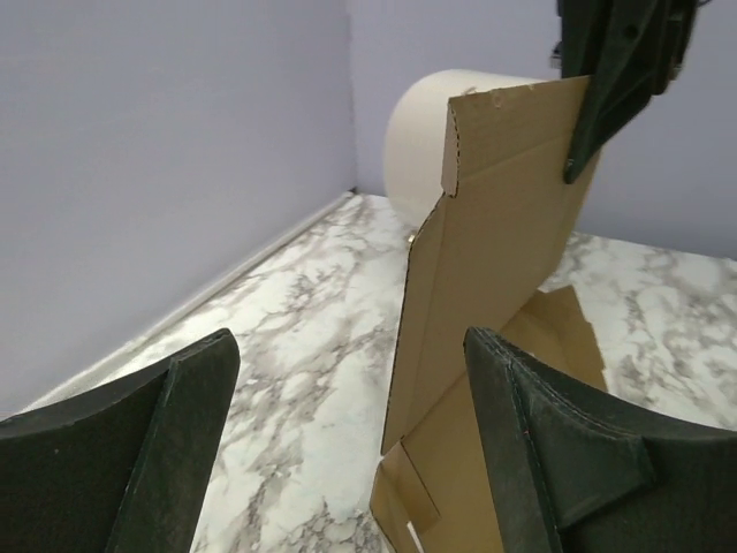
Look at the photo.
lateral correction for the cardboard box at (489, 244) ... Right.
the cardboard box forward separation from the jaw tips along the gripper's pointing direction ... 7 cm.
